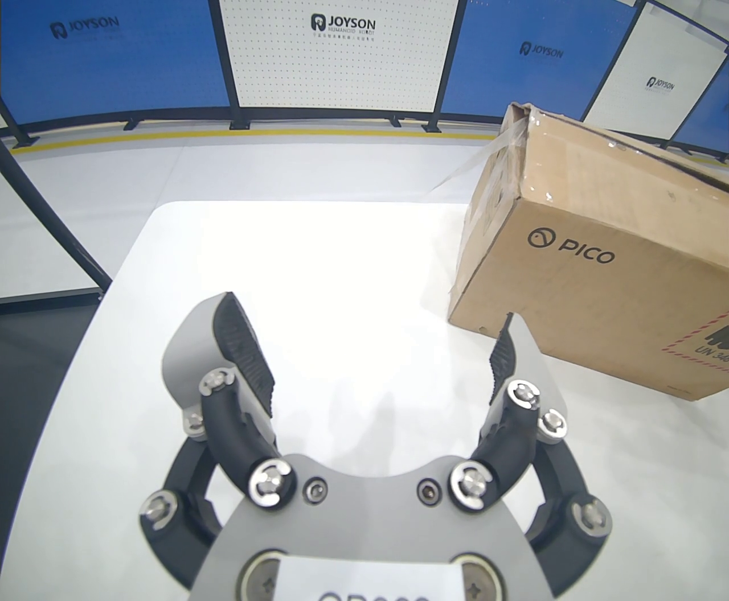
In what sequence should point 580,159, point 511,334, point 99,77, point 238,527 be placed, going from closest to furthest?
point 238,527 < point 511,334 < point 580,159 < point 99,77

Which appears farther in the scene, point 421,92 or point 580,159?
point 421,92

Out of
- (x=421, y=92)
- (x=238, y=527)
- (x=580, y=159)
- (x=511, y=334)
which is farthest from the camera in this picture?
(x=421, y=92)

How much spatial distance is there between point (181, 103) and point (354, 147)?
117.2cm

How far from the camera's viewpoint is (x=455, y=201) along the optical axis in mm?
1588

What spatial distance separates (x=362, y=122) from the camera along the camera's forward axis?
2103 mm

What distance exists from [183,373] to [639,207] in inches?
11.23

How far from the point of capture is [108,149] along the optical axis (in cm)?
152.3

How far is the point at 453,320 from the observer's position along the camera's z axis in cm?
30.3

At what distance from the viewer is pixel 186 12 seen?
4.404 ft

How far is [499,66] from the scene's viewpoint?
191.7cm

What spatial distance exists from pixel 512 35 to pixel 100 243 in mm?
2767

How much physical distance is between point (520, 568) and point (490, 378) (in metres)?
0.249

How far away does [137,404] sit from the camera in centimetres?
22.6

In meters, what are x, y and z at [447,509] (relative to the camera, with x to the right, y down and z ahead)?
(0.016, 0.043, 0.054)

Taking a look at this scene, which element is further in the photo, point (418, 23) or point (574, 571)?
point (418, 23)

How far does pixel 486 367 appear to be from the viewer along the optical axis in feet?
0.930

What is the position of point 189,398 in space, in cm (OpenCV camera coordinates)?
(-5.4, 2.9, 7.9)

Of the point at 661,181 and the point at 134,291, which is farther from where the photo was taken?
the point at 134,291

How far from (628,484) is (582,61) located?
9.873 feet

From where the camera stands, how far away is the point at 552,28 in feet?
5.676

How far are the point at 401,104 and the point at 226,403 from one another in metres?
2.499

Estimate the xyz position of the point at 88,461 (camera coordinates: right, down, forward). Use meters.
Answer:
(-0.224, 0.128, 0.196)
